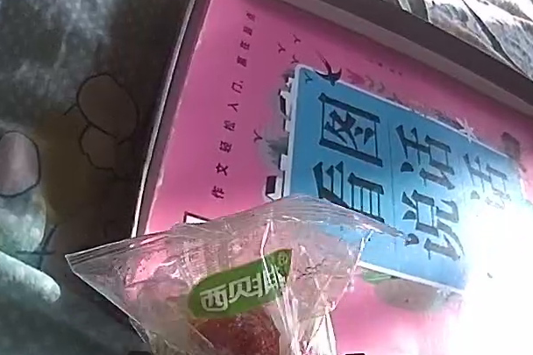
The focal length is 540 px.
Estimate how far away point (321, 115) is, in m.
0.28
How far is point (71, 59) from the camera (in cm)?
22.5
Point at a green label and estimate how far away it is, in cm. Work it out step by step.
Position in the image: (236, 290)
Edge pixels: (189, 308), (289, 270)
Size in the image = √((289 - 189)² + (308 - 270)²) = 107 px
Real size ≈ 2.0 cm
Distance = focal length · real size / size in the image = 540 · 2.0 / 107 = 10.1 cm
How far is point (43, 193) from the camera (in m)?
0.19
